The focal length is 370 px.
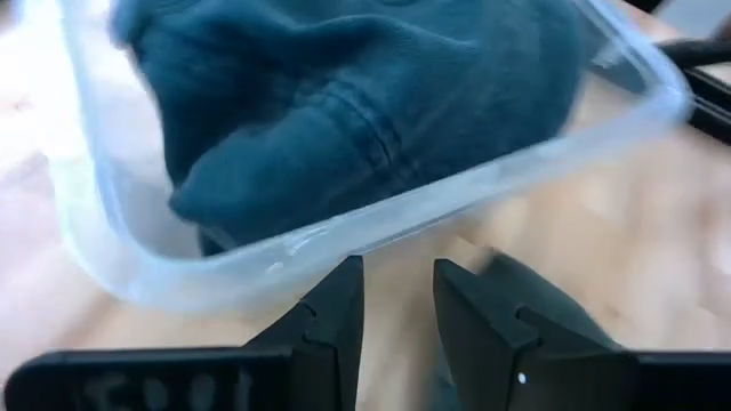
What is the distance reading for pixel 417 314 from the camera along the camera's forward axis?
0.829ft

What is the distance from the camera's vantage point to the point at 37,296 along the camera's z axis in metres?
0.211

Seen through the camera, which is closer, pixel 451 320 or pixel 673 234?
pixel 451 320

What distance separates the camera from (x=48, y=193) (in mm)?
236

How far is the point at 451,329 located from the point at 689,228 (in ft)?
1.230

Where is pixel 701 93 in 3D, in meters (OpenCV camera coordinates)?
(0.378, -0.132, 0.416)

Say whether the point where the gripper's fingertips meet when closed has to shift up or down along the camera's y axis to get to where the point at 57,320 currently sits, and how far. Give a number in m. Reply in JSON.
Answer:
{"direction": "down", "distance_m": 0.044}

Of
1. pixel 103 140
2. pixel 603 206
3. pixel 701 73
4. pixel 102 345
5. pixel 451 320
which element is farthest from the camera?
pixel 701 73

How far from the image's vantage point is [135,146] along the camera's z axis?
0.859 ft

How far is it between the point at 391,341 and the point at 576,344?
0.192 meters

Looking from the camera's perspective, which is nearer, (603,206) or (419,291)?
(419,291)

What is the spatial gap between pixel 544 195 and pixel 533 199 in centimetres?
1.2

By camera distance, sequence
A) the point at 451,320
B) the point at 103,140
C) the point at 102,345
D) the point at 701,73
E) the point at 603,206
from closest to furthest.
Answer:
the point at 451,320, the point at 102,345, the point at 103,140, the point at 603,206, the point at 701,73

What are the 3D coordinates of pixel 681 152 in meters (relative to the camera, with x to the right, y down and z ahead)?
(0.332, -0.060, 0.388)

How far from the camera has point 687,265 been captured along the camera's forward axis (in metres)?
0.320

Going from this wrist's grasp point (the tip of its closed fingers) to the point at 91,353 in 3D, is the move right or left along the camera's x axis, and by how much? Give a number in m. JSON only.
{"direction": "left", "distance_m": 0.037}

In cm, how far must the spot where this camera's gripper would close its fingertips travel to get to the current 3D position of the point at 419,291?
15.8

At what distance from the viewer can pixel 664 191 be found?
35.6 cm

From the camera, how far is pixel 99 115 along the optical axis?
268mm

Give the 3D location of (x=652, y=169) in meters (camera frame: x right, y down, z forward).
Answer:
(0.285, -0.040, 0.367)

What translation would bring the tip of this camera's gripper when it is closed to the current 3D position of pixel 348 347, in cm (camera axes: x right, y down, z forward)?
(-1.4, 1.0, -3.3)

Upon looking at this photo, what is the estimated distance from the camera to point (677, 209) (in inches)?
13.74

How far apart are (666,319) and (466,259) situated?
17.2 cm

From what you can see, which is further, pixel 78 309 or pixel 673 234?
pixel 673 234

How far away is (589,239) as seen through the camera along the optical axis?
0.312 meters

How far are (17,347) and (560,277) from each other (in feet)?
1.157

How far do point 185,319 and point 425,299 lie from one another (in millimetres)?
154
